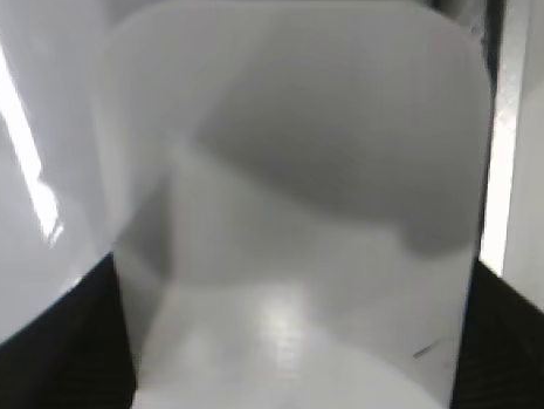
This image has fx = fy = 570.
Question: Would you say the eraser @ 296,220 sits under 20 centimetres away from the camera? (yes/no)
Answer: Yes

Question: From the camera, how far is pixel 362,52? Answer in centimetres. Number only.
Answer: 8.5

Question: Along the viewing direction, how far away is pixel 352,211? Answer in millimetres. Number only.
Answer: 95

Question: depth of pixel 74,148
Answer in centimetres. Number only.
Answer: 13.6

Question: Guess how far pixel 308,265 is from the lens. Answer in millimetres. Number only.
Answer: 100

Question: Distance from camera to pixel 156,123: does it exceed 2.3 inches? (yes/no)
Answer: Yes

